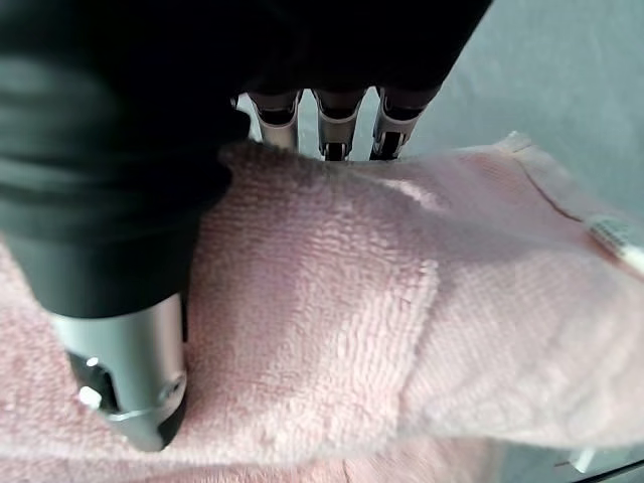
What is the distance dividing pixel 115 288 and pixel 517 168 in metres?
0.161

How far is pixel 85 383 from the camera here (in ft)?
0.234

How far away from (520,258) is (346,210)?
0.215 ft

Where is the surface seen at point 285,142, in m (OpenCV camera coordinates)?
(-0.010, -0.058, 0.160)

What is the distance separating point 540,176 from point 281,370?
0.141 meters

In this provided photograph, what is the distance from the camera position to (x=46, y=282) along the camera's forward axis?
0.059 metres

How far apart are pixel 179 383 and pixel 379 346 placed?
0.189 ft

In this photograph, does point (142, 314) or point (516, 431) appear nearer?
point (142, 314)

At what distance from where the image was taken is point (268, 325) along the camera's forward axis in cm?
9.9

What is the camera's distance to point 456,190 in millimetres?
130

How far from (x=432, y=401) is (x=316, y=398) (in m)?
0.036

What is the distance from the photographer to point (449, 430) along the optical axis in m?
0.105

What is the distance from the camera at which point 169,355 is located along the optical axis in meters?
0.078

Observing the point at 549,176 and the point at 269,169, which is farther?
the point at 549,176

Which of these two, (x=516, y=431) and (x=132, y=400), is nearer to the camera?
(x=132, y=400)

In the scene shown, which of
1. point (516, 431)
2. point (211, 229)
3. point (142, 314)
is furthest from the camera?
point (516, 431)

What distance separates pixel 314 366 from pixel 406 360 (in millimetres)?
28

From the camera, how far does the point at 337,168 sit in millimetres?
97

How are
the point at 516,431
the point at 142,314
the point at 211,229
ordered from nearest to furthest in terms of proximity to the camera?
the point at 142,314
the point at 211,229
the point at 516,431

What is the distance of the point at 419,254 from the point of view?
9.7 centimetres

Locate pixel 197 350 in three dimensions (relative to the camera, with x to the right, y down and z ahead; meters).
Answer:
(-0.032, 0.028, 0.095)

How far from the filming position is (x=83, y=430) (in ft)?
0.316

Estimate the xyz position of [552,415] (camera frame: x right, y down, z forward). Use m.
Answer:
(0.088, 0.056, 0.113)
